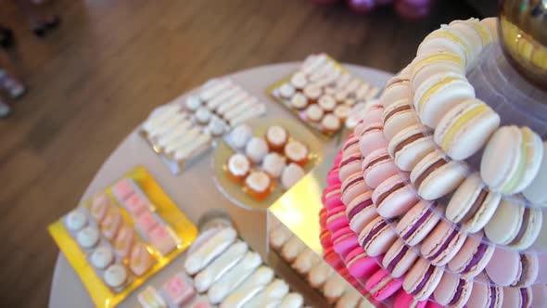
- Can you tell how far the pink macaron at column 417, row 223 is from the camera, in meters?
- Approx. 0.492 m.
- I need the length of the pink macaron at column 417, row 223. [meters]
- Approx. 0.042 m.
